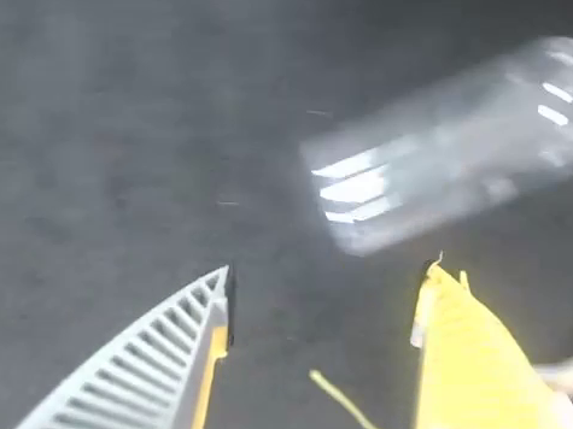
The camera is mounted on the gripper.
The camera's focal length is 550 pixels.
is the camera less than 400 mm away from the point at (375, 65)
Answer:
yes
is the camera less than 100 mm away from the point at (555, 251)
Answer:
no
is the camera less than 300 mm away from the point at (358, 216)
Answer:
yes
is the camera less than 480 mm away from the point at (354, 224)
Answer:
yes
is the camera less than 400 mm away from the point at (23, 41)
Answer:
yes
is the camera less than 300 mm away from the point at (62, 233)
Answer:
yes
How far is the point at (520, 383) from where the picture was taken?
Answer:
about 91 mm
